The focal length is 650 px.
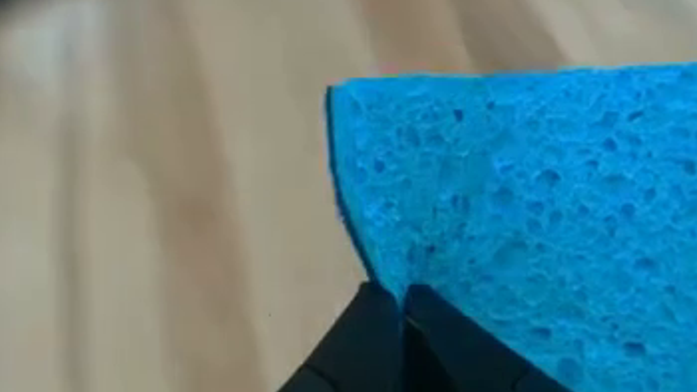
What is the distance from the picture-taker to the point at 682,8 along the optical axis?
0.267m

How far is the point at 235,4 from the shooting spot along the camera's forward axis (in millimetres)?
366

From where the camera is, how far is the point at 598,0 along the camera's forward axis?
283 millimetres

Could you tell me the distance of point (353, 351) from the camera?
3.06 inches

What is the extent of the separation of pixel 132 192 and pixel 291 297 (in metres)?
0.115

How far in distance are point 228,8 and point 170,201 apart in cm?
12.1

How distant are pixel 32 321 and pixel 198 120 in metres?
0.132

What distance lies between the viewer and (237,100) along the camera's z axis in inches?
13.17

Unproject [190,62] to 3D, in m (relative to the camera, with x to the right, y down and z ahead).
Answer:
(-0.089, -0.075, 0.359)

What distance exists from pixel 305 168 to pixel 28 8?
26.8 cm

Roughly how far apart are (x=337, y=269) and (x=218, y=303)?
0.191ft

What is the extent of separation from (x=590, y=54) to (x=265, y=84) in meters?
0.157

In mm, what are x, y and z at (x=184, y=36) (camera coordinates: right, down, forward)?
(-95, -92, 370)

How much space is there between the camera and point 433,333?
0.084 metres

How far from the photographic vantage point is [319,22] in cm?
33.7

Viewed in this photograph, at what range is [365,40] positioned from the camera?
0.321 metres

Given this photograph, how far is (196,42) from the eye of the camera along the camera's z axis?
364 mm

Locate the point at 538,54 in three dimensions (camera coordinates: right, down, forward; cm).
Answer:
(8.3, -6.2, 28.2)
